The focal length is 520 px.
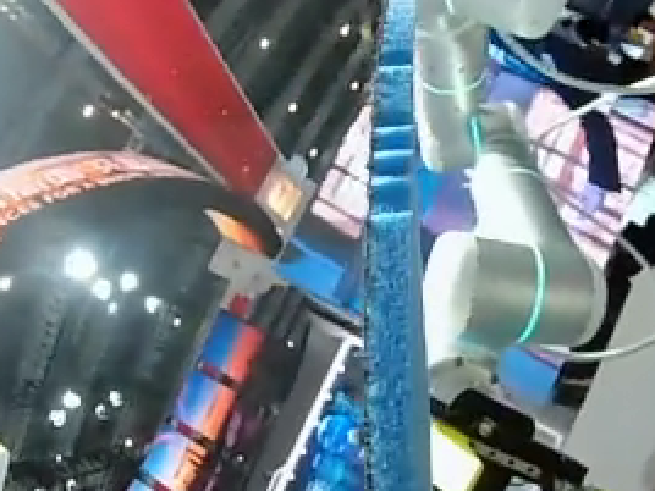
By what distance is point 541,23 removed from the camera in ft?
1.350

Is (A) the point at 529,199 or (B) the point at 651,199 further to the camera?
(B) the point at 651,199

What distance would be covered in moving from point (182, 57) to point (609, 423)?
16.624ft

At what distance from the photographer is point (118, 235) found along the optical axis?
17.983 feet

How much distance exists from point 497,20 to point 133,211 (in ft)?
18.375

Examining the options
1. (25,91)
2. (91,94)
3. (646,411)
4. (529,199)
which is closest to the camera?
(529,199)

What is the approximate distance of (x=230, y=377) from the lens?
280.33 inches

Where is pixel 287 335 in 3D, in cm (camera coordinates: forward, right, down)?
(732.1, -59.2, 126.7)

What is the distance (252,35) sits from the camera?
5990 mm

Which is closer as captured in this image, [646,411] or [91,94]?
[646,411]

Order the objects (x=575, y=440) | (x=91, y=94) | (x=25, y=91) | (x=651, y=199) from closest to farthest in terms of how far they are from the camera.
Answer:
(x=575, y=440)
(x=651, y=199)
(x=25, y=91)
(x=91, y=94)

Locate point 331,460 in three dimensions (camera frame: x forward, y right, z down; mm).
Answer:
(6580, -30, 2871)

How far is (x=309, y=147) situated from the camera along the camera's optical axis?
7.813m

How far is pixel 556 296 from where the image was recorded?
1.376 ft

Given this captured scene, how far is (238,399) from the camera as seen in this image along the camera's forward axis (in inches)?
275.17

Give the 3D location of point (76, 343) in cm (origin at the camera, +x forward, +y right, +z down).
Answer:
(546.5, -296.8, 100.4)

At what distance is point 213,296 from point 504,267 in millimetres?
7137

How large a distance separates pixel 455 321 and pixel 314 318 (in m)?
7.063

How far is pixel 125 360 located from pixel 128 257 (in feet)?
4.724

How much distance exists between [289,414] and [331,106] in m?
4.591

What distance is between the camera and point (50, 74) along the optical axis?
164.05 inches

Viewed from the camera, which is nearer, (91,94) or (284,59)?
(91,94)

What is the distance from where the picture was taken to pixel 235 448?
22.087 ft
